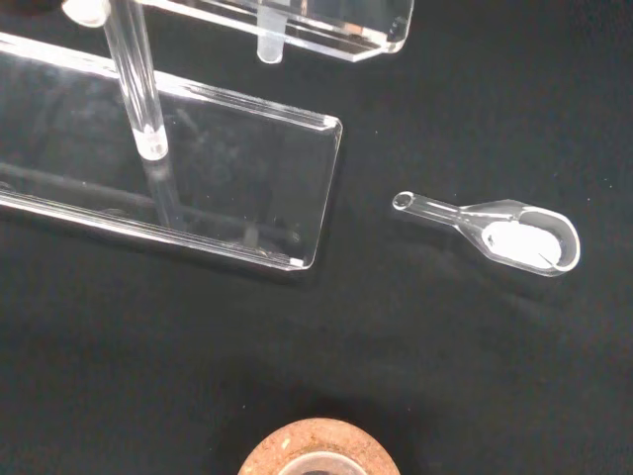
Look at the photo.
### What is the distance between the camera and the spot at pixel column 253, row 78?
36 cm.

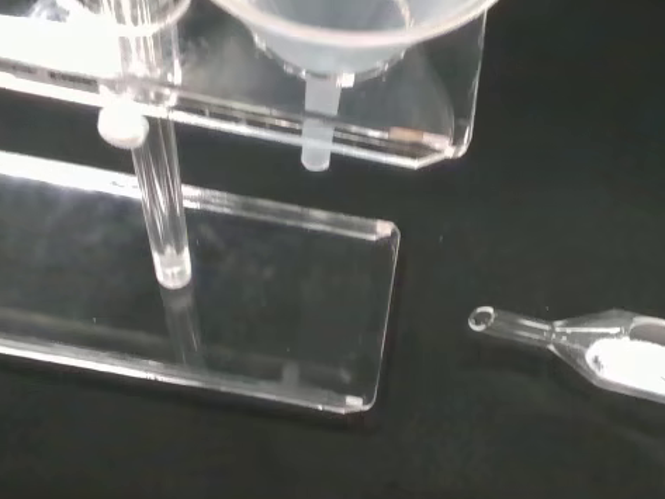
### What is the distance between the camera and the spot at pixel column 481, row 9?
19 cm.

